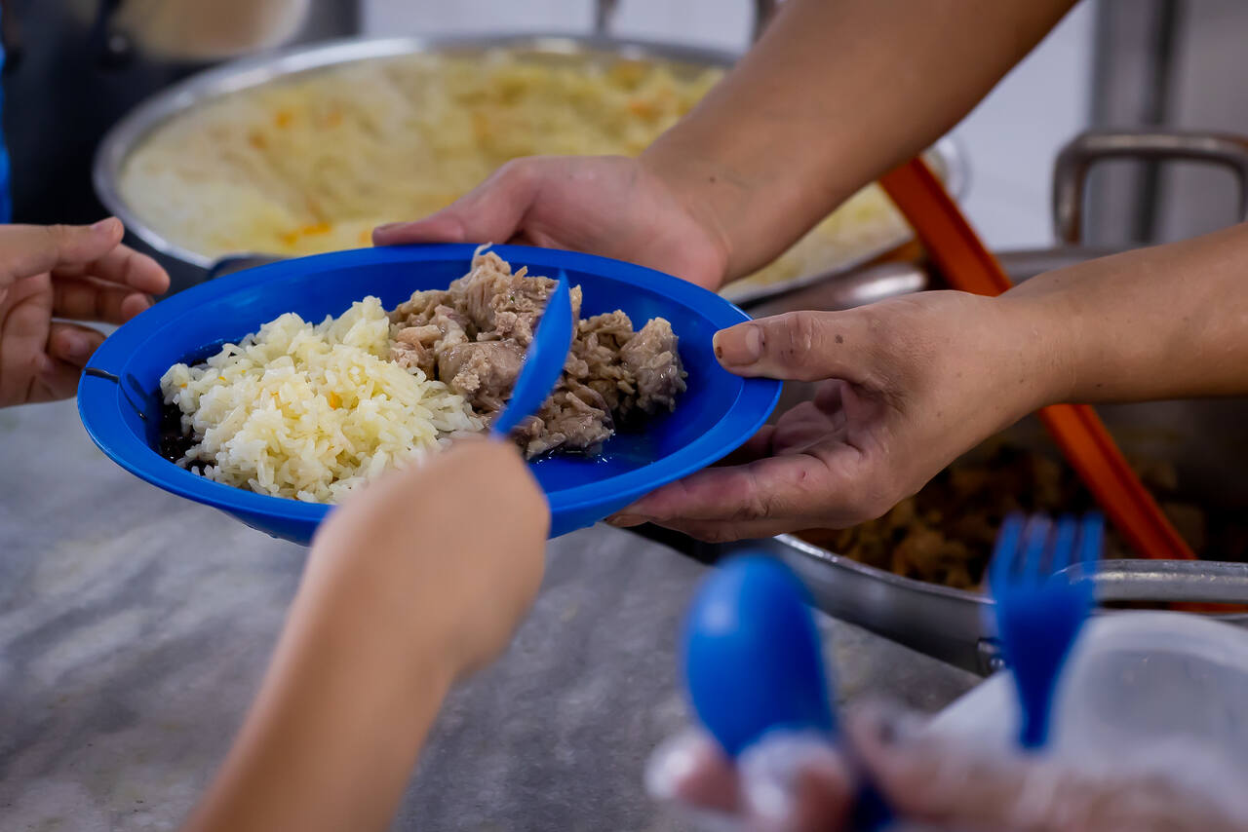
The large metal pot at (x=393, y=48): how long? About 532 mm.
ok so the blue plastic spoon at (x=539, y=360) and the large metal pot at (x=393, y=48), which one is further away from the camera in this shot The farther one is the large metal pot.
Can you tell how far the blue plastic fork at (x=1041, y=606) is from the camera? Around 393 mm.
Grasp planning: width of the blue plastic fork at (x=1041, y=606)? It's about 23 mm across.
